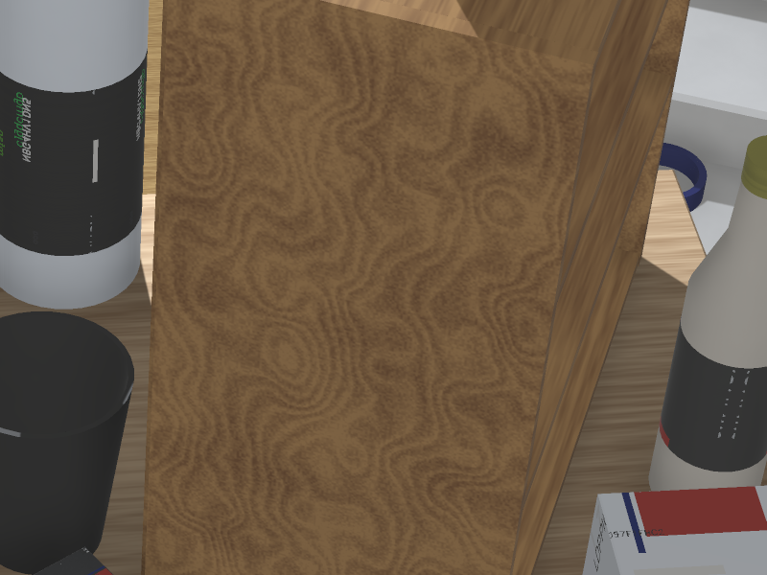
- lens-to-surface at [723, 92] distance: 2.7 meters
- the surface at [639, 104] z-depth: 1.6 meters
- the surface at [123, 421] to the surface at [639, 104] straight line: 0.4 meters
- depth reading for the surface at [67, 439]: 1.4 meters
